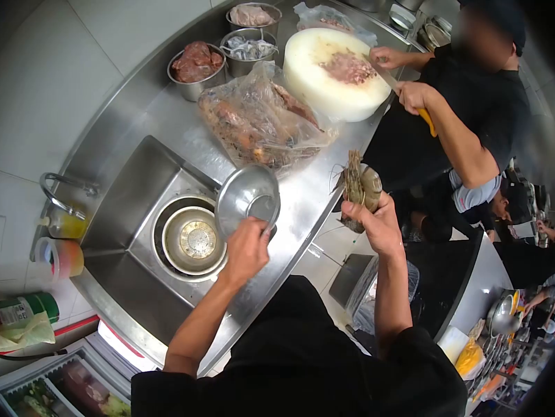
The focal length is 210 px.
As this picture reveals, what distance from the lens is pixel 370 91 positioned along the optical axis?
0.519 meters

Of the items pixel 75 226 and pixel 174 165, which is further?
pixel 174 165

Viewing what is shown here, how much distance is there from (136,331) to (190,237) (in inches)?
18.06

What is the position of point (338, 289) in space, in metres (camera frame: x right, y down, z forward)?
(0.378, 0.495, 1.202)

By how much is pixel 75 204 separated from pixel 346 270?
1.347 meters

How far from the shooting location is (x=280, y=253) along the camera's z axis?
0.554 meters

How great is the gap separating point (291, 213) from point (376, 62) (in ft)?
1.817

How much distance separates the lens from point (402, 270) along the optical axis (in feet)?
0.914

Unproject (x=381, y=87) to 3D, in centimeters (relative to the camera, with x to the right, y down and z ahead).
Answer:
(33.2, -36.8, 52.3)

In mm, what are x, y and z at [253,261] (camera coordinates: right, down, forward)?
(-40, 92, 360)

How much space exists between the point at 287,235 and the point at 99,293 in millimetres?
619

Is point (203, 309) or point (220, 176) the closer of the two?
point (203, 309)

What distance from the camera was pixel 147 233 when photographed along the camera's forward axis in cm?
81.7

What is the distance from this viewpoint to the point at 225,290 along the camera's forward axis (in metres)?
0.363

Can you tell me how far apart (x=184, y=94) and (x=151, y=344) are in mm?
784

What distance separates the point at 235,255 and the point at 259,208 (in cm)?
17.0

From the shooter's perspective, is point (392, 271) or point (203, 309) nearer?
point (392, 271)

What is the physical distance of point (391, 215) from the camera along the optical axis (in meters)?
0.278

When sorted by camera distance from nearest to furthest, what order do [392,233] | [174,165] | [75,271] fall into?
1. [392,233]
2. [75,271]
3. [174,165]

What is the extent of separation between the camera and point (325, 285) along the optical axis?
4.207 ft

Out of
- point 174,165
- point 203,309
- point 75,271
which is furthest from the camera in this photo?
point 174,165

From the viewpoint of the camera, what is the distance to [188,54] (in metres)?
0.451

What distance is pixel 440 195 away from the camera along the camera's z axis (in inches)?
37.21
